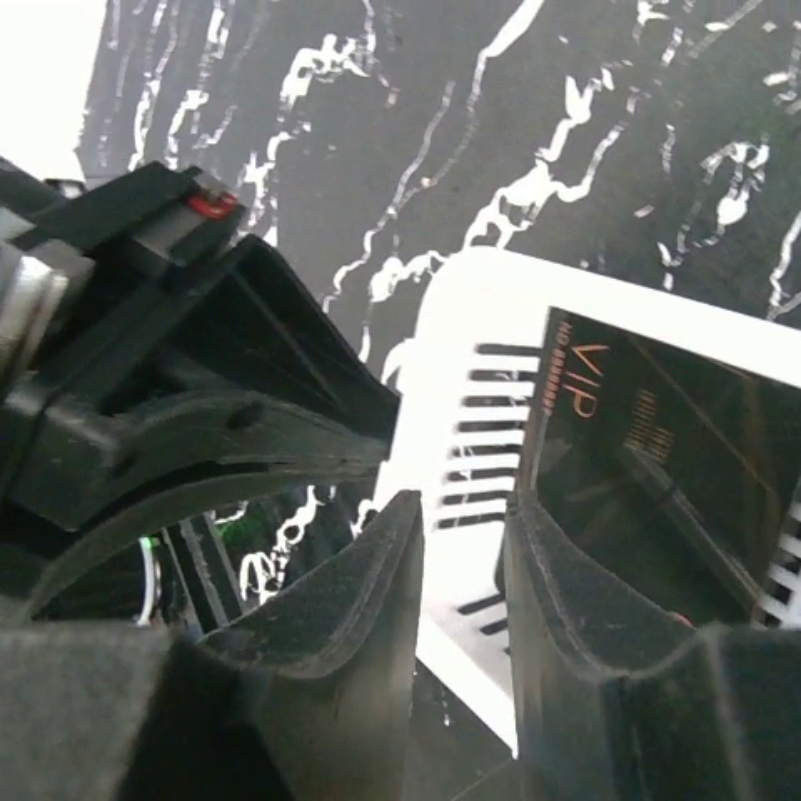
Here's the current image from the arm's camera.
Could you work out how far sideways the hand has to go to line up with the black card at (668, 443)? 4.8 centimeters to the right
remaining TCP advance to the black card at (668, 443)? 2.0 centimeters
